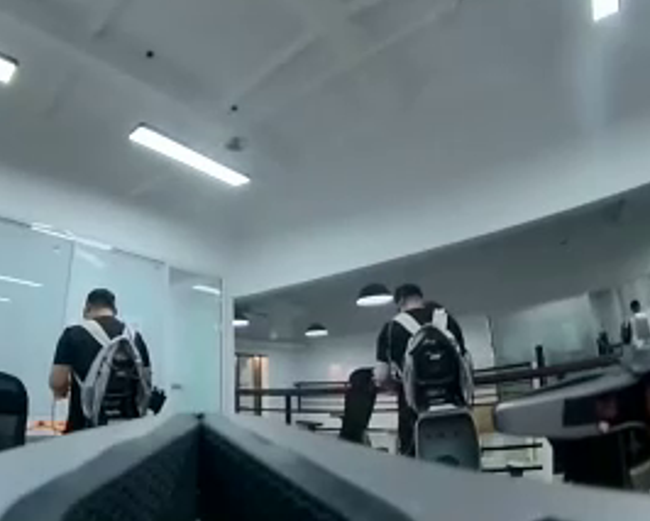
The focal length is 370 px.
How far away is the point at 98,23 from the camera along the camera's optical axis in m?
2.131

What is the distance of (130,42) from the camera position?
2423 millimetres

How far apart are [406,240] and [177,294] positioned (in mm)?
2419

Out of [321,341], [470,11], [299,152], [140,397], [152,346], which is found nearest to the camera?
[140,397]

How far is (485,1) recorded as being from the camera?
9.101ft

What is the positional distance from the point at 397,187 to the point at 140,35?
270.1cm

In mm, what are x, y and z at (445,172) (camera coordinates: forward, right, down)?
(3492, 1130, -785)

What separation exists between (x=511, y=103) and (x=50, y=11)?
13.047 ft

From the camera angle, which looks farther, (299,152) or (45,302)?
(299,152)

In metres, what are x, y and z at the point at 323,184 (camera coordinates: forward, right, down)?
(4.164, 0.005, -0.838)

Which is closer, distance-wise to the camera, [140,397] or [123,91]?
[140,397]

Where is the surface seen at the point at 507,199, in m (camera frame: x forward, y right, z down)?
(3.163, 1.538, -0.484)

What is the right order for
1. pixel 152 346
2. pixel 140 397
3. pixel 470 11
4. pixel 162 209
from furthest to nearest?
1. pixel 162 209
2. pixel 152 346
3. pixel 470 11
4. pixel 140 397

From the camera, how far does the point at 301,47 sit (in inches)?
115.08

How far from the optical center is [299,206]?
13.982 ft

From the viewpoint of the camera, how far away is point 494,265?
253.51 inches

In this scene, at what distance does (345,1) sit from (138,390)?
3.095 m

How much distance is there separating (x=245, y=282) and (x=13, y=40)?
3494mm

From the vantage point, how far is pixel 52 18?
1927 millimetres

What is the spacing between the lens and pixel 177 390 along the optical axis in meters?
3.631

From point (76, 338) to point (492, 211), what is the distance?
321.1cm

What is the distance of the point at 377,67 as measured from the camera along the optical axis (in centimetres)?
331.3

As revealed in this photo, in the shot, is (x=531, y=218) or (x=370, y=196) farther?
(x=370, y=196)
